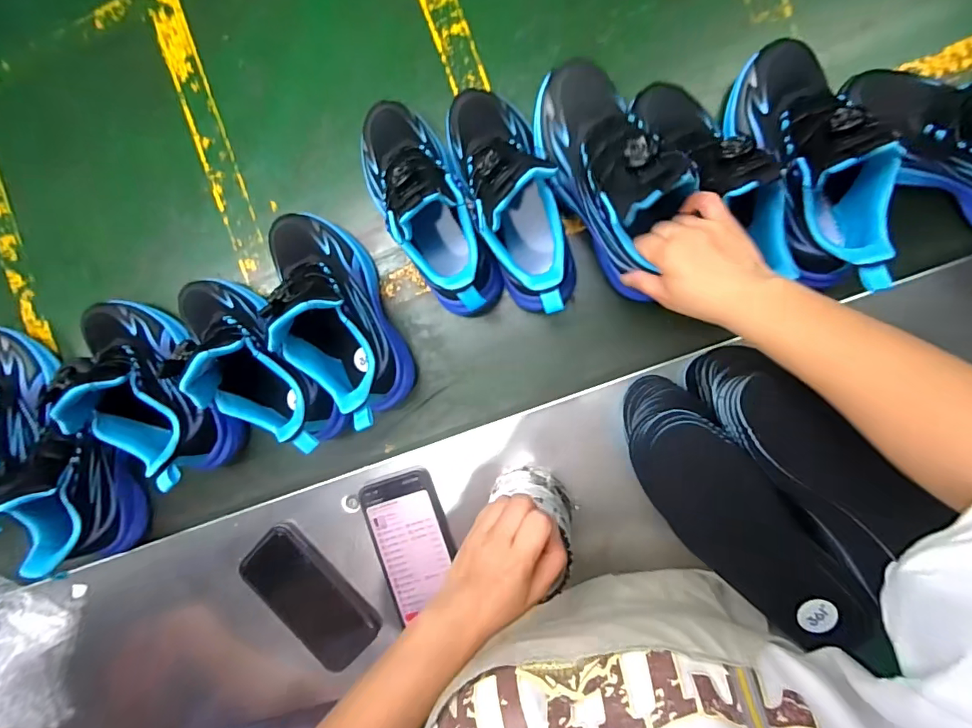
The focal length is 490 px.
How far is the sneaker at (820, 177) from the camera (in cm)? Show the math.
Edge pixels: (761, 48), (893, 282)
Actual span across the view: about 23.5 cm
Apparent span = sqrt((893 - 761)^2 + (282 - 48)^2) = 269 px
Distance from the camera = focal length * actual span / apparent span = 490 * 23.5 / 269 = 42.8 cm
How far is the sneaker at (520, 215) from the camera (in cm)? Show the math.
Edge pixels: (475, 88), (560, 311)
Actual span across the view: about 22.4 cm
Apparent span = sqrt((560 - 475)^2 + (311 - 88)^2) = 239 px
Distance from the camera = focal length * actual span / apparent span = 490 * 22.4 / 239 = 45.9 cm
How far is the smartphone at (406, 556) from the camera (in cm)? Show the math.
Edge pixels: (368, 484), (415, 616)
Actual span across the view: about 14.8 cm
Apparent span = sqrt((415 - 368)^2 + (616 - 484)^2) = 140 px
Distance from the camera = focal length * actual span / apparent span = 490 * 14.8 / 140 = 51.8 cm
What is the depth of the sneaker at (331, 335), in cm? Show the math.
Edge pixels: (284, 214), (372, 425)
Actual span across the view: about 22.5 cm
Apparent span = sqrt((372 - 284)^2 + (425 - 214)^2) = 229 px
Distance from the camera = focal length * actual span / apparent span = 490 * 22.5 / 229 = 48.1 cm
